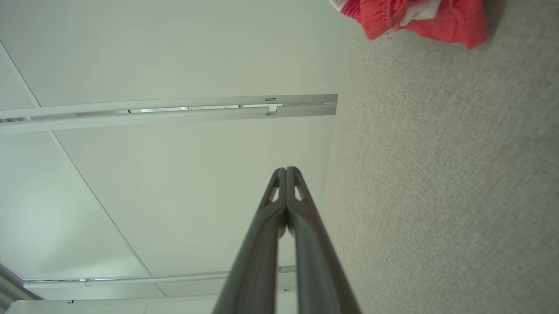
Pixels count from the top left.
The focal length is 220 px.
The scene depth at the point at x=506, y=150 is eleven centimetres.
The scene depth at the point at x=157, y=262 is one hundred five centimetres.
The scene depth at the point at x=238, y=124 is seventy centimetres.
The scene depth at the point at x=241, y=150 is seventy-five centimetres.
The scene depth at the point at x=442, y=236 is sixteen centimetres.
The scene depth at the point at x=435, y=123 is sixteen centimetres.
The range from the camera to the point at x=432, y=147 is sixteen centimetres.
